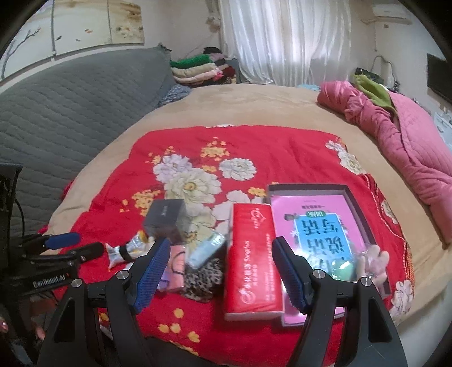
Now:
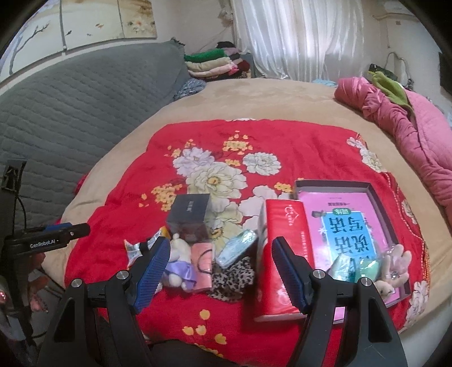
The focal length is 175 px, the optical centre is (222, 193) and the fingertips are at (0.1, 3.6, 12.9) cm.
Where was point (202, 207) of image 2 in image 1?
[175, 212]
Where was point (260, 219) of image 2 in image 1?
[229, 222]
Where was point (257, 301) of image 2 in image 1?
[224, 301]
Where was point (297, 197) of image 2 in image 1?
[270, 201]
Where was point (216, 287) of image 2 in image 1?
[189, 287]
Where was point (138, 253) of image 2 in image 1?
[118, 256]
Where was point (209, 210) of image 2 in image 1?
[184, 215]
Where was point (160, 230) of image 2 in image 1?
[138, 234]
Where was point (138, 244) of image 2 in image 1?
[118, 247]
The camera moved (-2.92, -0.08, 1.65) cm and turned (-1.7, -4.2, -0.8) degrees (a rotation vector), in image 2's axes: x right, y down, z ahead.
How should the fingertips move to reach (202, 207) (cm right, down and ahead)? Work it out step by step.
Same point in image 1: (175, 212)
Lens distortion: small
Corrected for the turn = (175, 212) rotated by (1.7, 4.2, 0.8) degrees = (188, 206)
Parallax in x = 188 − 202 = -14 px
Pixels from centre = 188 − 222 = -34 px
Depth = (focal length × move right − pixels from centre × move ahead) / parallax = (175 × (-2.92) − (-34) × 1.65) / (-14) = (-511 − (-56.1)) / (-14) = -454.9 / (-14) = 32.5 cm
Right of the camera ≈ -3.8 cm
Down from the camera ≈ 2.8 cm
Offset = (right, down, depth) − fingertips = (-3.8, 2.8, 32.5) − (0.1, 3.6, 12.9) = (-3.9, -0.8, 19.6) cm
Between the fingers? no
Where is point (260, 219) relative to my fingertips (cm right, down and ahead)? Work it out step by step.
Same point in image 1: (229, 222)
Lens distortion: small
Corrected for the turn = (229, 222) rotated by (1.7, 4.2, 0.8) degrees = (241, 217)
Parallax in x = 241 − 260 = -19 px
Pixels from centre = 241 − 222 = 19 px
Depth = (focal length × move right − pixels from centre × move ahead) / parallax = (175 × (-2.92) − 19 × 1.65) / (-19) = (-511 − 31.35) / (-19) = -542.35 / (-19) = 28.5 cm
Right of the camera ≈ 6.3 cm
Down from the camera ≈ 4.4 cm
Offset = (right, down, depth) − fingertips = (6.3, 4.4, 28.5) − (0.1, 3.6, 12.9) = (6.2, 0.8, 15.6) cm
Between the fingers? no
